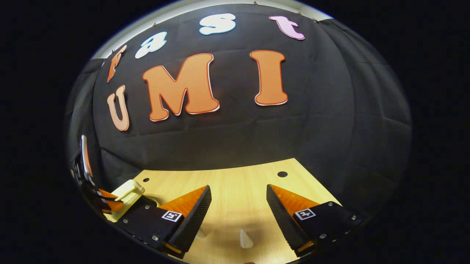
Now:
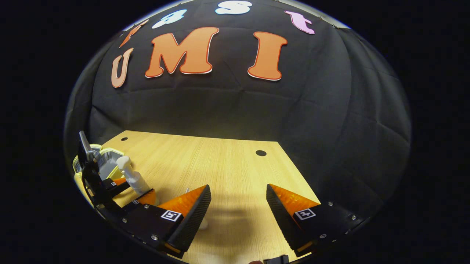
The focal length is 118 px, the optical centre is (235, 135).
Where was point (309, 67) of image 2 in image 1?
[310, 79]
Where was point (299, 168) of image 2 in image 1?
[319, 177]
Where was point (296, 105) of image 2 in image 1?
[306, 121]
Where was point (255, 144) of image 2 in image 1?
[275, 166]
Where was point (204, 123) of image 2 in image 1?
[224, 156]
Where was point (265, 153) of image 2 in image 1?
[286, 173]
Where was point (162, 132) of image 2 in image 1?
[183, 170]
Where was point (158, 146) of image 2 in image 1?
[184, 185]
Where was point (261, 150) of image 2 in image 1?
[282, 171]
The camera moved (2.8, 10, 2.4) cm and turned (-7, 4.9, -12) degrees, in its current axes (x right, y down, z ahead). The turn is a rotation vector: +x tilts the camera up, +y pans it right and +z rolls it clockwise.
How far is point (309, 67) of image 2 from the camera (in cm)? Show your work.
Match in image 1: (310, 79)
Lens distortion: too large to triangulate
Depth ≈ 40.8 cm
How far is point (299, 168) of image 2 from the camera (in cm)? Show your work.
Match in image 1: (319, 177)
Lens distortion: too large to triangulate
Depth ≈ 62.5 cm
